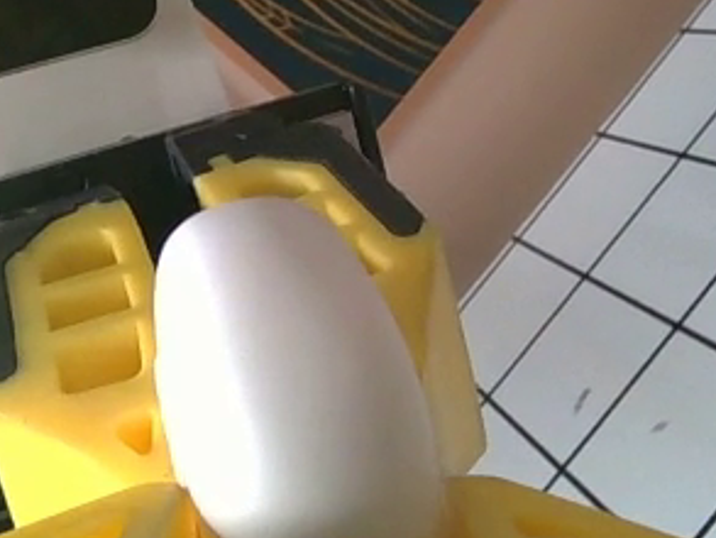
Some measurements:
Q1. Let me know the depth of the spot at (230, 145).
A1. The z-distance from the camera to the spot at (230, 145) is 16.0 cm.

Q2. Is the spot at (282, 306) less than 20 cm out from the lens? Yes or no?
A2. Yes.

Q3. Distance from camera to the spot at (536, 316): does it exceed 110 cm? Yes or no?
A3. No.

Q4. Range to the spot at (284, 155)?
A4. From where the picture was taken, the spot at (284, 155) is about 15.4 cm away.

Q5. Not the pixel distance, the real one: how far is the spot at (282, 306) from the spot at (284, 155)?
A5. Between the spot at (282, 306) and the spot at (284, 155), the distance is 7.2 cm.

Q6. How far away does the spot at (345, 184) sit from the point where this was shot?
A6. The estimated depth of the spot at (345, 184) from the camera is 14.5 cm.

